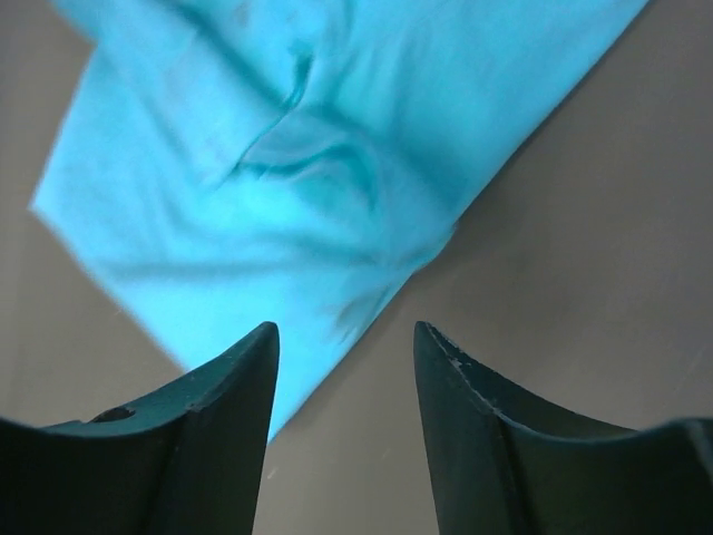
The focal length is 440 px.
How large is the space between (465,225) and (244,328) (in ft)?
0.398

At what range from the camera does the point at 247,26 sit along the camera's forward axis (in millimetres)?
210

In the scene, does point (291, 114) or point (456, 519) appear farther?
point (291, 114)

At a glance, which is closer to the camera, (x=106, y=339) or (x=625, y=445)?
(x=625, y=445)

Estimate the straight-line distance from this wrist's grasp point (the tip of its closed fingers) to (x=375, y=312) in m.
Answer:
0.062

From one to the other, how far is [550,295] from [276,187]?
131 mm

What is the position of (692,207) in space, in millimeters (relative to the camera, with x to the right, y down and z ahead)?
(122, -23, 157)

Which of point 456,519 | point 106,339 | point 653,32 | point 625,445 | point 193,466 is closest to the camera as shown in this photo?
point 625,445

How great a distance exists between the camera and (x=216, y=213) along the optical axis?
230mm

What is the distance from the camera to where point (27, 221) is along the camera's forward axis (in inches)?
12.12

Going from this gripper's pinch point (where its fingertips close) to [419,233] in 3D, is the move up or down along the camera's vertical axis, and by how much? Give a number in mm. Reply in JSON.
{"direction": "up", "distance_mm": 36}

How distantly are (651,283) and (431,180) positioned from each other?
9.5 cm

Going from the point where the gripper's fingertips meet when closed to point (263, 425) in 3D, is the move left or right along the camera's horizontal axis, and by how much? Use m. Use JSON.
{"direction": "left", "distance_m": 0.022}

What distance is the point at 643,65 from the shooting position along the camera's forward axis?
0.507 feet

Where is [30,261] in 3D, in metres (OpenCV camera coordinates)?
(-0.239, -0.007, 0.316)

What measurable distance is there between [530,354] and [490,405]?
122mm

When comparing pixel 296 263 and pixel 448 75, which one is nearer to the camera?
pixel 448 75

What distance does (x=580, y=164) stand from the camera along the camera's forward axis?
16.8 cm

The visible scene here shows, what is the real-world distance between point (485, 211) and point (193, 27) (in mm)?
165

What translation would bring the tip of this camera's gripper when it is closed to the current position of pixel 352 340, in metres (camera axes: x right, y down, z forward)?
(0.002, 0.014, 0.065)

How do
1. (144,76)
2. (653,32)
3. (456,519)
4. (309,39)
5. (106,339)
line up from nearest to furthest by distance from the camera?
(456,519)
(653,32)
(309,39)
(144,76)
(106,339)

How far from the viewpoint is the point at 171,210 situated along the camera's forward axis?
0.816 feet

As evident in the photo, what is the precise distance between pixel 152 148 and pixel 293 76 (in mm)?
97

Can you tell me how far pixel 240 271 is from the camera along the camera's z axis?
0.223 m

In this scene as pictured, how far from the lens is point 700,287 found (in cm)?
16.1

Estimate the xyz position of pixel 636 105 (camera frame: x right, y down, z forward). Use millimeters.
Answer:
(102, -60, 157)

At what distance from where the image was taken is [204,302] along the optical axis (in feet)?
0.767
